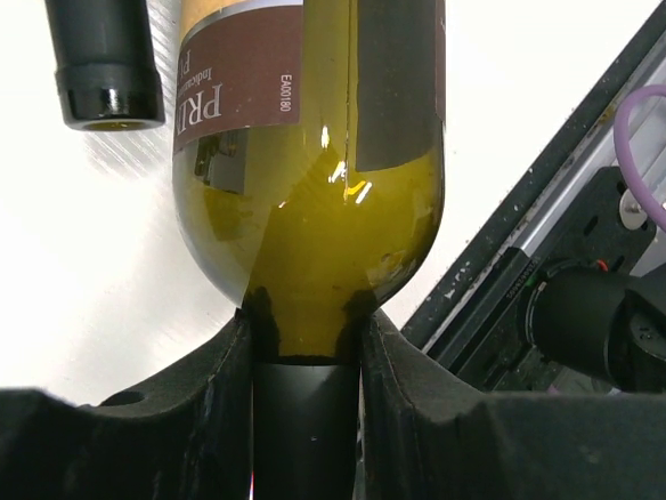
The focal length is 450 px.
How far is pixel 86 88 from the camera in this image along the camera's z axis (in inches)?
5.07

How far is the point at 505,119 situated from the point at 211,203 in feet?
0.687

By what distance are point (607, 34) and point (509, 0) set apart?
8.1cm

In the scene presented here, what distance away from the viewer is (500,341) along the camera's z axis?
276mm

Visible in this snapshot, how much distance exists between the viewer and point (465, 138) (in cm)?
25.1

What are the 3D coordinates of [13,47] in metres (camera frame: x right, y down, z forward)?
(-0.121, -0.077, 0.169)

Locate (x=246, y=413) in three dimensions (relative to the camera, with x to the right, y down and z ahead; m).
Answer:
(-0.021, 0.040, 0.108)

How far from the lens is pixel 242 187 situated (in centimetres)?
10.5

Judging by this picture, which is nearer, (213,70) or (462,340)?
(213,70)

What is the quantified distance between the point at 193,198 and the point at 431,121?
6.4 cm

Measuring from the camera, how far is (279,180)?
0.336ft

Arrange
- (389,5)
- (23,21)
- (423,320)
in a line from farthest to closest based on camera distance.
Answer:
(423,320) > (23,21) > (389,5)

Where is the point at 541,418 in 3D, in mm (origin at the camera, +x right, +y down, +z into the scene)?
(16, 13, 34)

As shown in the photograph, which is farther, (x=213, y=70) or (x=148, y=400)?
(x=213, y=70)

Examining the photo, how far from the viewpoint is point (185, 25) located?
0.119m

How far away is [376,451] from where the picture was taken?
0.100m

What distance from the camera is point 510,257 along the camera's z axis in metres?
0.282

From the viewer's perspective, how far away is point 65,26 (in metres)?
0.126

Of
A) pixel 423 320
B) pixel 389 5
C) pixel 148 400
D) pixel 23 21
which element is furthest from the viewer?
pixel 423 320

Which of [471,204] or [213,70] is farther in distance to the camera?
[471,204]

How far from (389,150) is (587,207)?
238 mm
